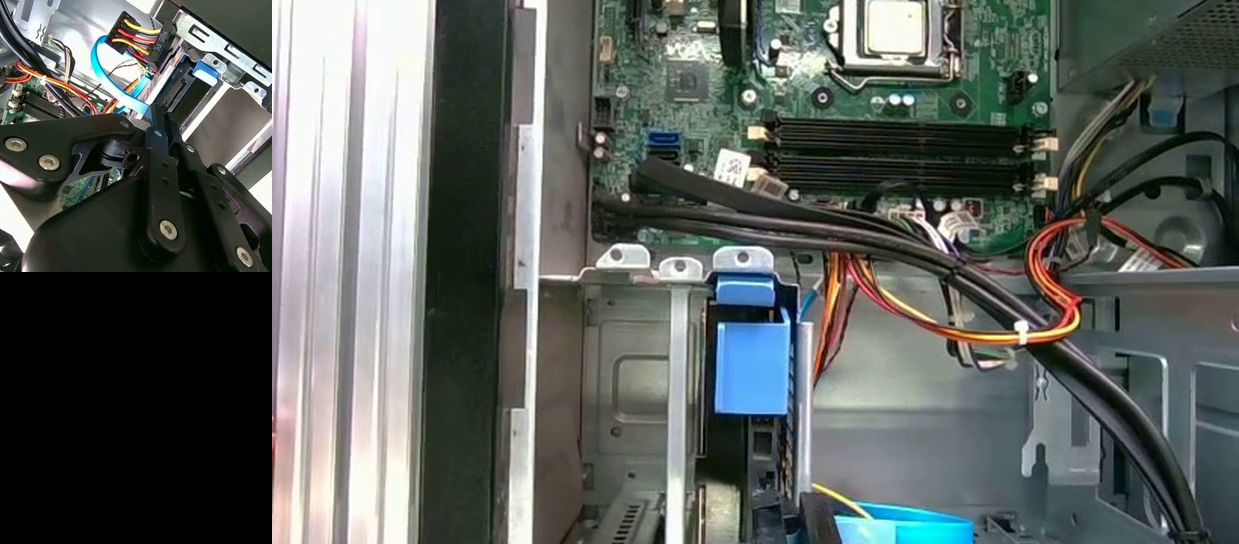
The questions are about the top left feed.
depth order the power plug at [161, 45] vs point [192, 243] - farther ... the power plug at [161, 45]
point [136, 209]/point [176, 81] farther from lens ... point [176, 81]
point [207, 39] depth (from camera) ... 13cm
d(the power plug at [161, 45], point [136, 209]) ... 8cm
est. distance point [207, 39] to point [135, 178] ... 9cm
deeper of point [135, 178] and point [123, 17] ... point [123, 17]
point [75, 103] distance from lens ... 30cm
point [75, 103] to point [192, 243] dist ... 26cm
